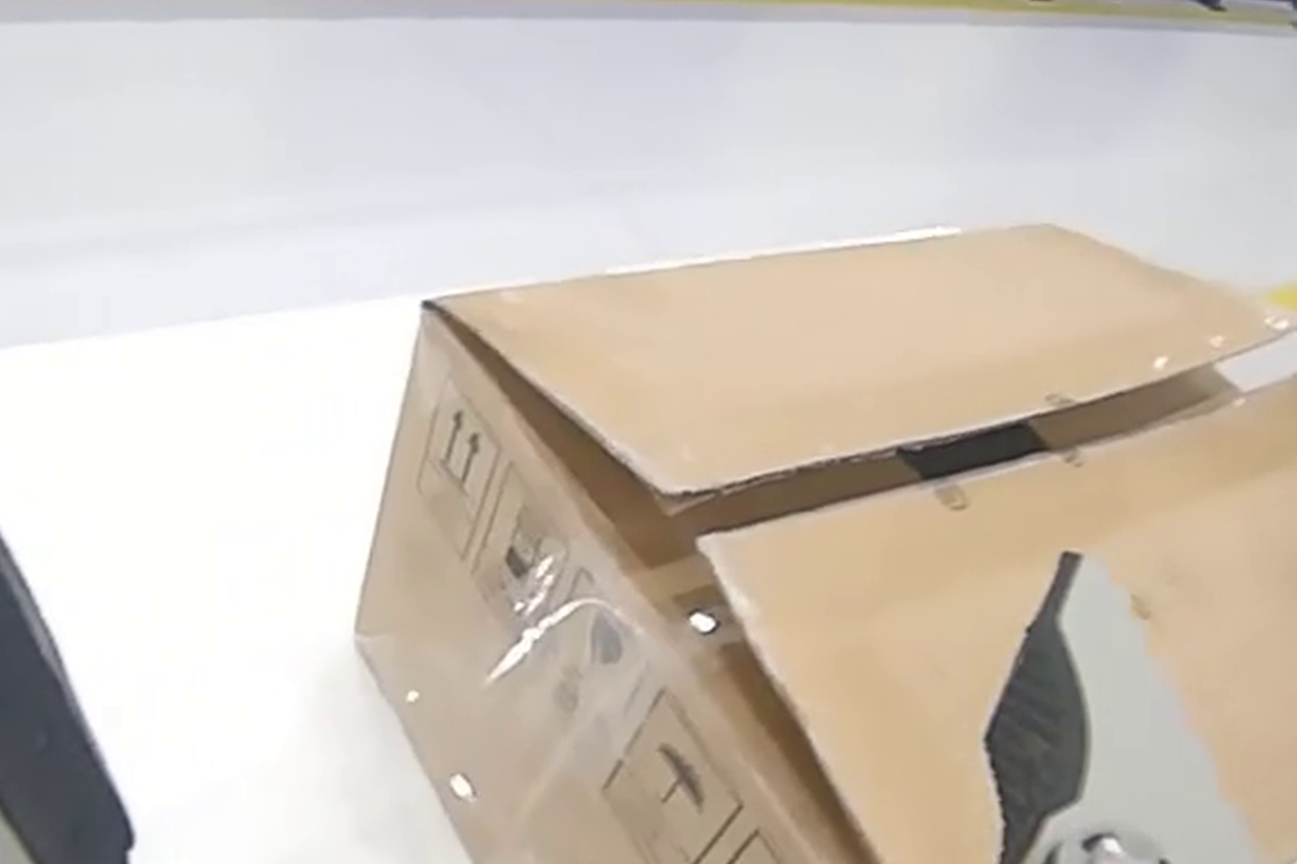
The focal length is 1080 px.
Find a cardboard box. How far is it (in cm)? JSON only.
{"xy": [713, 549], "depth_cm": 26.6}
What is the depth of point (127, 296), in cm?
151.5
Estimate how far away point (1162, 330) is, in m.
0.380
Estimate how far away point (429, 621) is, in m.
0.355
